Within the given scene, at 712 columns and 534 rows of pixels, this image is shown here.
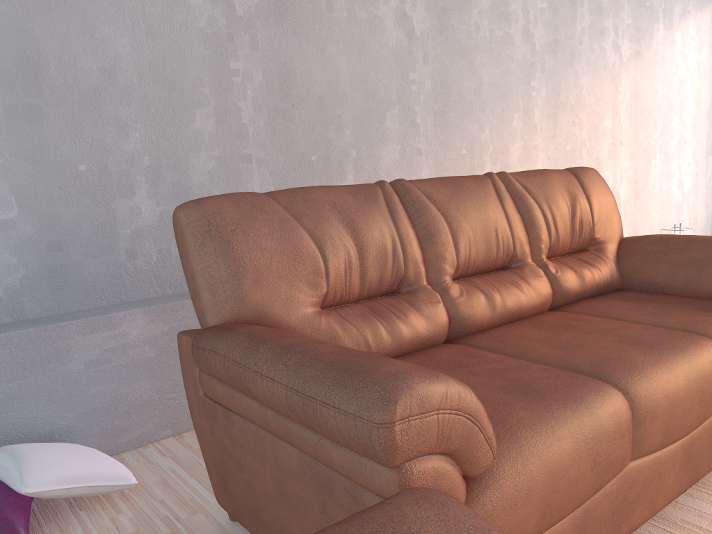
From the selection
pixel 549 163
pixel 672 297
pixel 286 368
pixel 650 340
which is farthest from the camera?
pixel 549 163

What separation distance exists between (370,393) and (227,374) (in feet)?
1.66

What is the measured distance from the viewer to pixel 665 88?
4.97m

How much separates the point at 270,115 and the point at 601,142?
2758 millimetres

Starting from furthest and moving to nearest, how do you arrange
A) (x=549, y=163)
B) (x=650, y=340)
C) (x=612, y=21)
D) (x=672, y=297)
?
1. (x=612, y=21)
2. (x=549, y=163)
3. (x=672, y=297)
4. (x=650, y=340)

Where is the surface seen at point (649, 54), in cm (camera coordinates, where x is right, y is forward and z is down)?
(227, 477, -164)

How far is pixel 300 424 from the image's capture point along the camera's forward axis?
1.24 m

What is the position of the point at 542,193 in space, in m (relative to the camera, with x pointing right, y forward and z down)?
(0.75, 2.47, -0.29)

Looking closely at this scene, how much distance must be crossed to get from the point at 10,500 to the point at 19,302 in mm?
727

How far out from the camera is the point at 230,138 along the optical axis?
2670 mm

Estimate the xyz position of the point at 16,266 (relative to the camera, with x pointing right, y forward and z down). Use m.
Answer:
(-1.21, 2.20, 0.00)

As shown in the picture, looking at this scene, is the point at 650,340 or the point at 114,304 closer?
the point at 650,340

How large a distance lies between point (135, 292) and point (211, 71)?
97 cm

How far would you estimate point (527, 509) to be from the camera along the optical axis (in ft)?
4.02

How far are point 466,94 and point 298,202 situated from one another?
81.6 inches

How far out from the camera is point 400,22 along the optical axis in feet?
10.5

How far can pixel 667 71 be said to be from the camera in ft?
16.3

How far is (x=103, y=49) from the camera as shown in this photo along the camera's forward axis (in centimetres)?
232

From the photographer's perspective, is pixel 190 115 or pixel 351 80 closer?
pixel 190 115

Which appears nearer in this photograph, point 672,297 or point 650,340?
point 650,340

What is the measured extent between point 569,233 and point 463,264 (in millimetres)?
647

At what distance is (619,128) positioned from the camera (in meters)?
4.60

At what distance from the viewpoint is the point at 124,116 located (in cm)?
239
